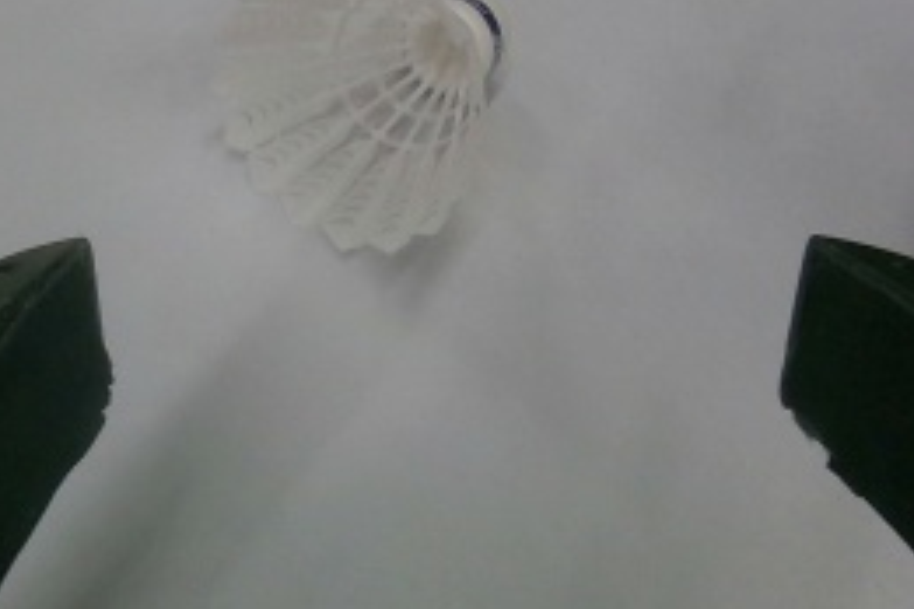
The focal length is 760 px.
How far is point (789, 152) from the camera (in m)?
0.241
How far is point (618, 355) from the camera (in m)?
0.182
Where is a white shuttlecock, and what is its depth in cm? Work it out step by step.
Pixel: (358, 64)
Edges: (224, 65), (475, 143)
Span in pixels = √((475 − 224)² + (143 − 65)²) = 263 px
True span ≈ 6.8 cm
Distance = focal length × true span ÷ span in pixels = 760 × 6.8 ÷ 263 = 19.7 cm
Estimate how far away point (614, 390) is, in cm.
17.7
